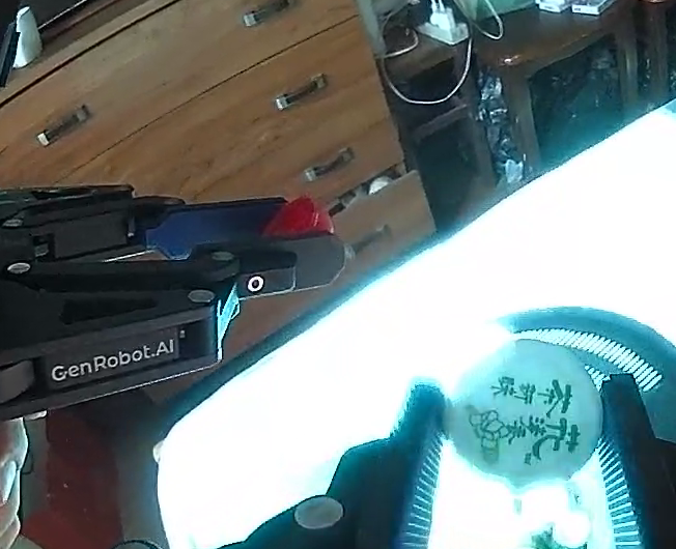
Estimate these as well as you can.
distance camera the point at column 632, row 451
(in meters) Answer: 0.087
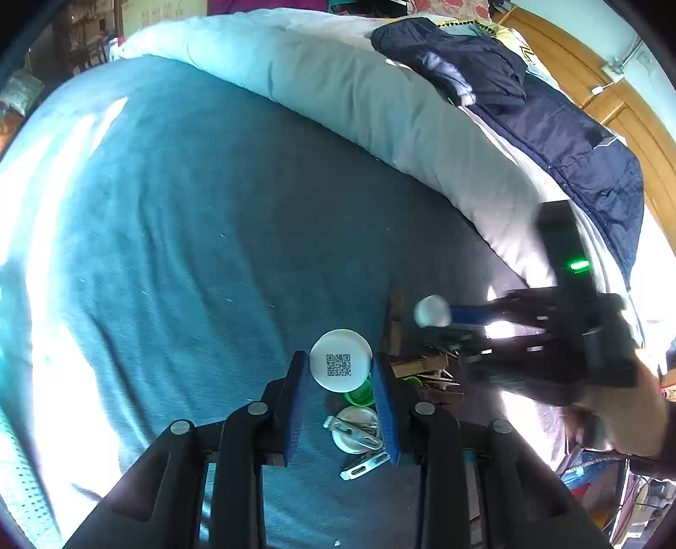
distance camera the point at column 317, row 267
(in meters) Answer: 0.237
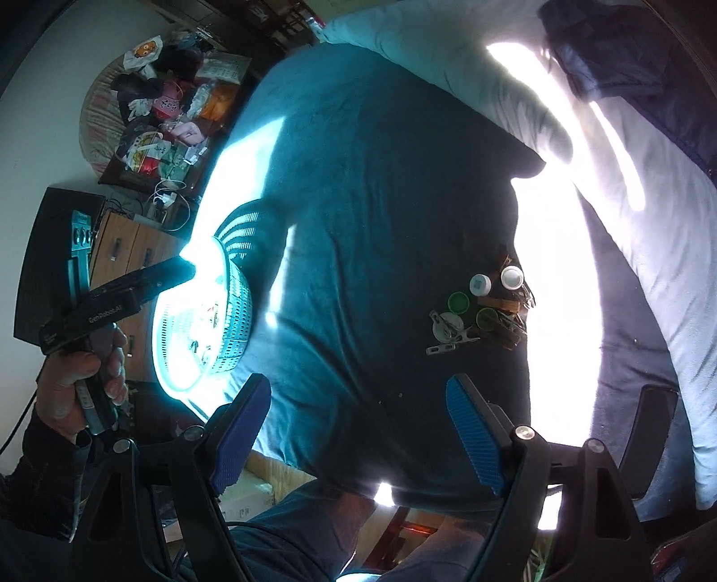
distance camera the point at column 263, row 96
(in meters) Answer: 0.816
